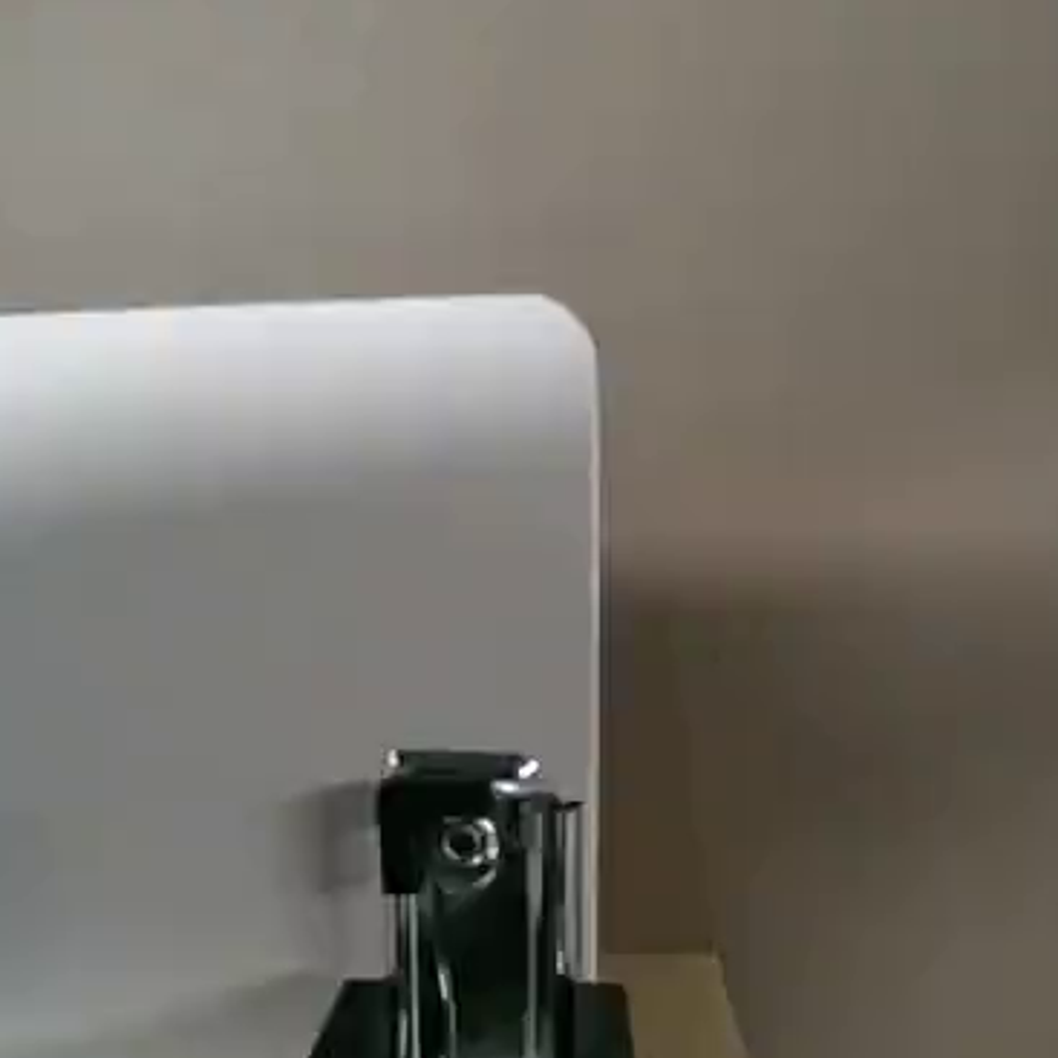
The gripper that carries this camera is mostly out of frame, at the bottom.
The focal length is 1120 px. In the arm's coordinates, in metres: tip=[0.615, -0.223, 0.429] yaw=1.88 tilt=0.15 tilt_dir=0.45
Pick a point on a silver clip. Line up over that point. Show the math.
Silver clip: at (468, 967)
Spot straight below the gripper: (487, 1041)
Gap right in the picture ~ -0.002 m
Gap up in the picture ~ 0.016 m
Picture right, in the arm's axes = (cos(yaw), sin(yaw)) = (cos(1.88), sin(1.88)) = (-0.304, 0.953)
Picture up, in the arm's axes = (-sin(yaw), cos(yaw)) = (-0.953, -0.304)
Move = gap right * picture right + gap up * picture up = -0.002 * (-0.304, 0.953) + 0.016 * (-0.953, -0.304) = (-0.015, -0.007) m
Target = tip + move = (0.615, -0.223) + (-0.015, -0.007) = (0.600, -0.230) m
Length of the move = sqrt((-0.015)**2 + (-0.007)**2) = 0.017 m
Lined up already (within 0.02 m)? 0.017 < 0.02, so yes
